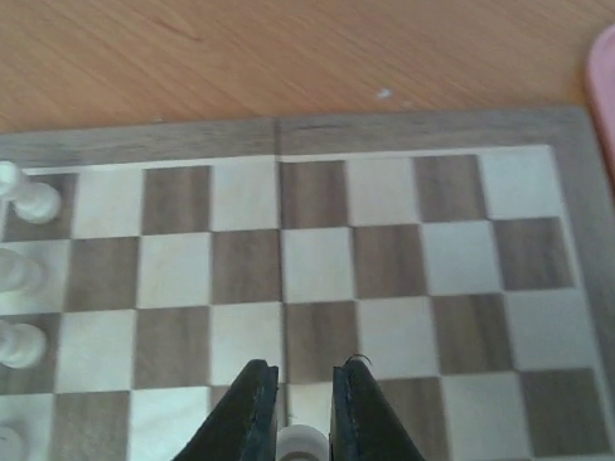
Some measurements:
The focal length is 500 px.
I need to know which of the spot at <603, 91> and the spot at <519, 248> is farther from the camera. I think the spot at <603, 91>.
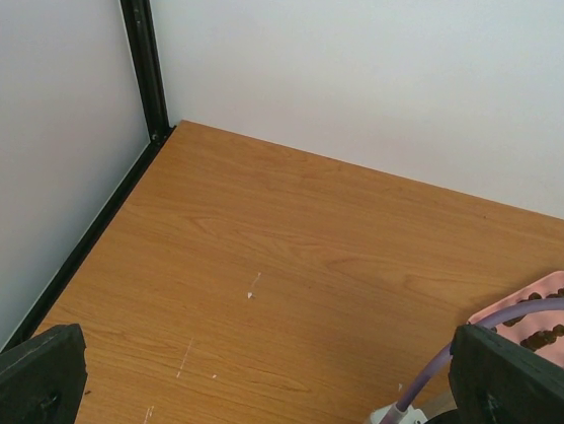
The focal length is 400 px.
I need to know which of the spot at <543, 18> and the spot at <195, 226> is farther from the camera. I think the spot at <195, 226>.
